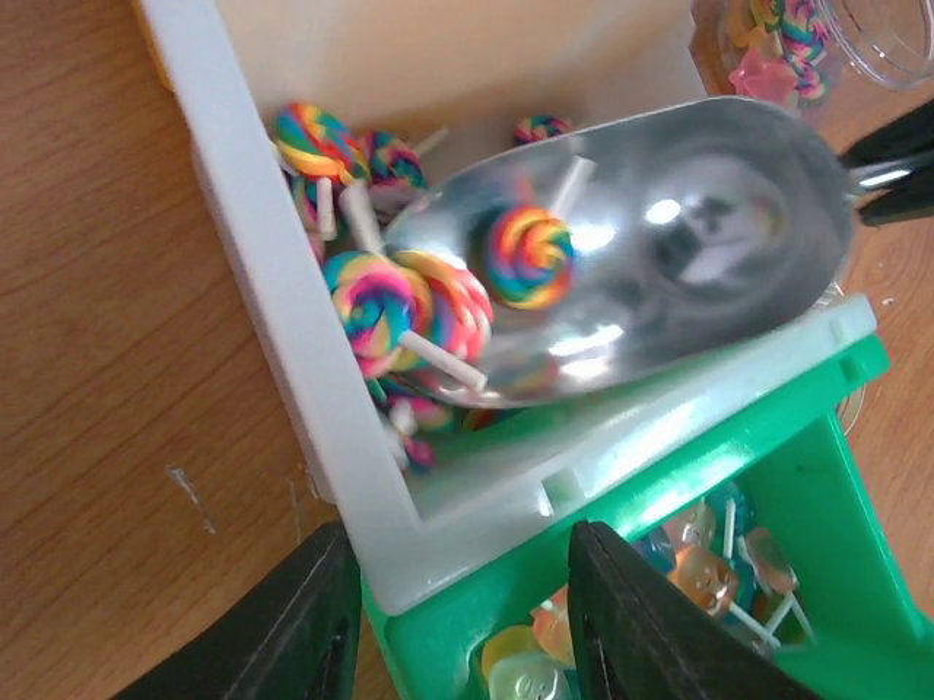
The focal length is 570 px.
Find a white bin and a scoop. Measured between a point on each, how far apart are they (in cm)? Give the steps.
White bin: pixel (410, 66), depth ≈ 14.8 cm
Scoop: pixel (708, 219), depth ≈ 13.5 cm
Gap in the image plane ≈ 8.4 cm
Depth gap = 14.8 − 13.5 = 1.3 cm
Straight-line distance = √(gap in the image plane² + depth gap²) = √(8.4² + 1.3²) = 8.5 cm
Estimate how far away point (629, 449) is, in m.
0.106
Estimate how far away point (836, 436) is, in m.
0.183
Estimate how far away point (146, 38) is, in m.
0.160
